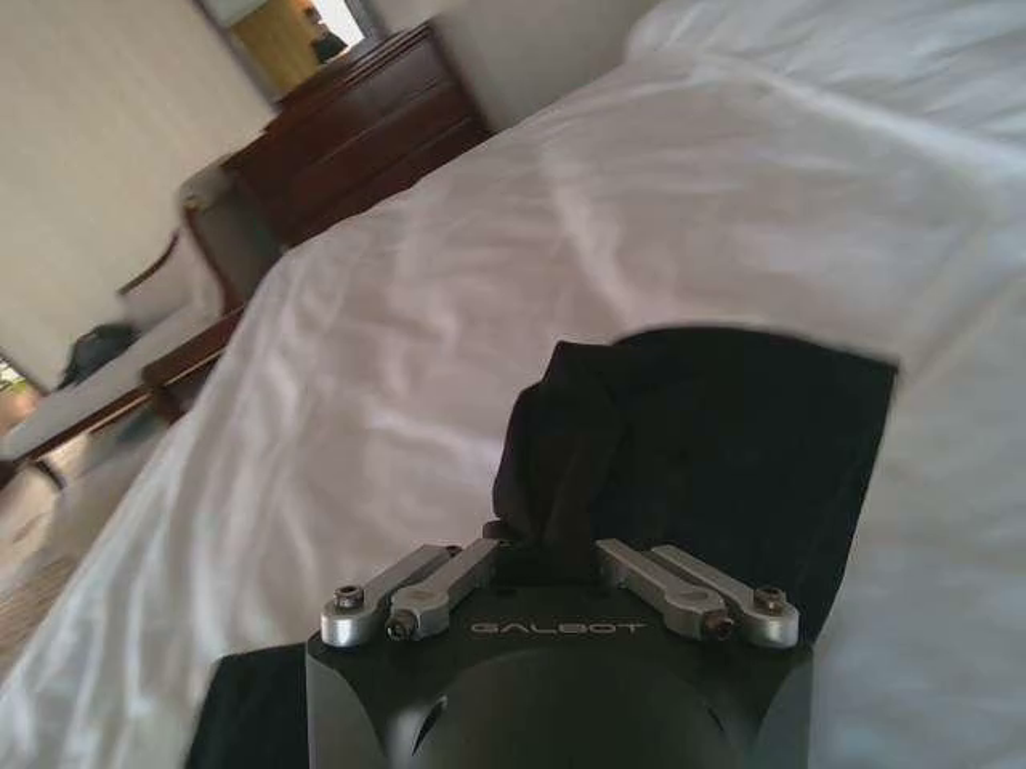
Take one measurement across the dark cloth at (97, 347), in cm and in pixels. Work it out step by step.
Physical span ~ 43.5 cm
Edge pixels: (64, 371), (129, 325)
Span in pixels = sqrt((129 - 64)**2 + (371 - 325)**2) = 80 px
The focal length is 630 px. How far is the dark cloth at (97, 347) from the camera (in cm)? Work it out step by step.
Distance from the camera = focal length * physical span / span in pixels = 630 * 43.5 / 80 = 342.6 cm
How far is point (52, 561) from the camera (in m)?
2.712
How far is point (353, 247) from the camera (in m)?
1.277
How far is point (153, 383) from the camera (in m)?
1.761
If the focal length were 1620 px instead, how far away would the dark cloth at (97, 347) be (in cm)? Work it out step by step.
Distance from the camera = focal length * physical span / span in pixels = 1620 * 43.5 / 80 = 880.9 cm
